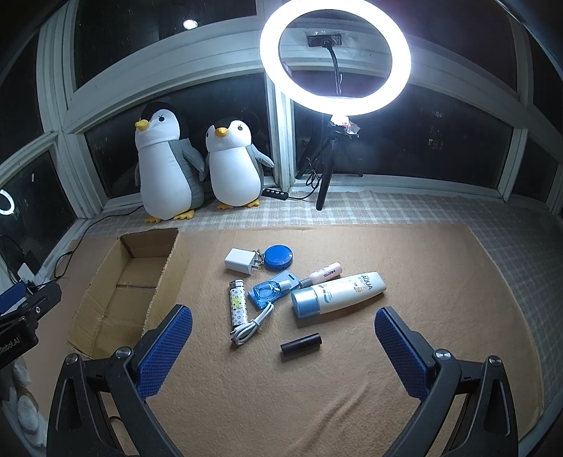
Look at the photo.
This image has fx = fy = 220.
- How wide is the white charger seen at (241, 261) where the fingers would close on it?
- Probably around 1.5 inches.
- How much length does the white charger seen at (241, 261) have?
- Best guess, 2.6 inches.
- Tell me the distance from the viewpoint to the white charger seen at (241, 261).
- Roughly 14.0 inches from the viewpoint.
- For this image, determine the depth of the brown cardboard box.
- 13.1 inches, roughly.
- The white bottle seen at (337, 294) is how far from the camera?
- It's roughly 11.4 inches from the lens.
